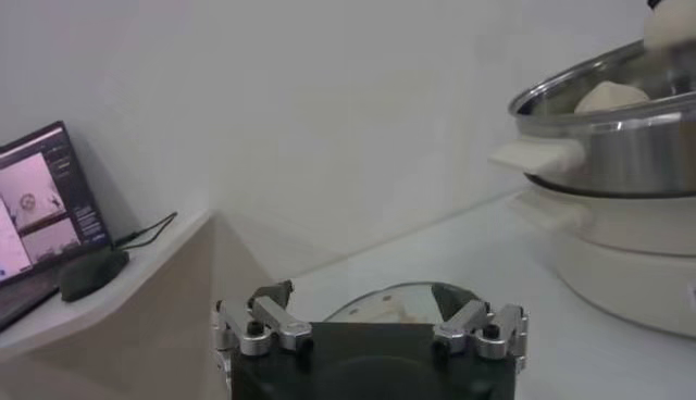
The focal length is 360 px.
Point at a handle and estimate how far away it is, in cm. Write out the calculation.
Location: (537, 155)
Endpoints: (494, 154), (583, 158)
Apparent size = sqrt((583 - 494)**2 + (158 - 154)**2) = 89 px
Actual size ~ 7.9 cm
Distance = focal length * actual size / apparent size = 360 * 7.9 / 89 = 32.0 cm
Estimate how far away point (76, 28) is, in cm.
60.6
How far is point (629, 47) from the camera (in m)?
0.426
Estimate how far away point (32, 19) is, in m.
0.602
